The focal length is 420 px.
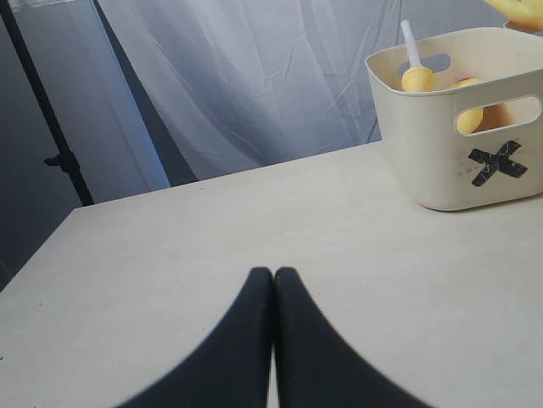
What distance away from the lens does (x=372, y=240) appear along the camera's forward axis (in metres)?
0.455

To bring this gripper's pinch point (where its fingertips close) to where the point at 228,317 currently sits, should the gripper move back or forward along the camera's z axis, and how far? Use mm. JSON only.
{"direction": "back", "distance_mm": 32}

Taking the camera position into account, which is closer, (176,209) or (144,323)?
(144,323)

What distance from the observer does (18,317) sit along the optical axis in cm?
49.9

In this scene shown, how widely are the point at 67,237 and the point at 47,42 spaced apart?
44.5 cm

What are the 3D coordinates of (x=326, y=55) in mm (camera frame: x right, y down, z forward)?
(102, -237, 770)

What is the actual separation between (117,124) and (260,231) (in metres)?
0.623

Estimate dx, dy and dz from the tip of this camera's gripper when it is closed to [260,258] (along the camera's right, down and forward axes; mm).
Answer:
(-13, 53, 358)

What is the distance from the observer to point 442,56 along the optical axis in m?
0.608

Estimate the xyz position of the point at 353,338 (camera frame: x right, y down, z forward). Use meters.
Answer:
(0.068, 0.127, 0.346)

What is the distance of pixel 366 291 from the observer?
0.390 meters

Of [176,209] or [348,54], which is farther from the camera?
[348,54]

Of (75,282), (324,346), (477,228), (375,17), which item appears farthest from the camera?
(375,17)

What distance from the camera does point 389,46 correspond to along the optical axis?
747mm

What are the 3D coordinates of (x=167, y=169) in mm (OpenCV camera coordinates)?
(-254, -38, 1031)

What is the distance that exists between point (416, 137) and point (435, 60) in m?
0.240

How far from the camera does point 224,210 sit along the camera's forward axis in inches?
23.83

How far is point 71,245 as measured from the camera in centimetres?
63.3

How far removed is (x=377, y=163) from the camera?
614 millimetres

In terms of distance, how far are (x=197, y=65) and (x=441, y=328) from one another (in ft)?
2.249

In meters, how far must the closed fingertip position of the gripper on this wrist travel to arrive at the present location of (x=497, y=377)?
0.249

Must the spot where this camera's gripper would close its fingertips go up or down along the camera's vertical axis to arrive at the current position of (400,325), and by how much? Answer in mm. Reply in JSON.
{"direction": "down", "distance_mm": 84}

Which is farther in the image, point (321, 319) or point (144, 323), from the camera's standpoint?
point (144, 323)

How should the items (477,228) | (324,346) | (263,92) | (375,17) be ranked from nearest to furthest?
(324,346) → (477,228) → (375,17) → (263,92)

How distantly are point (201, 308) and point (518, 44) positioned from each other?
1.551 feet

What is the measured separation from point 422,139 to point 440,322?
0.580ft

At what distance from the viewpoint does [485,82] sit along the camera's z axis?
0.372m
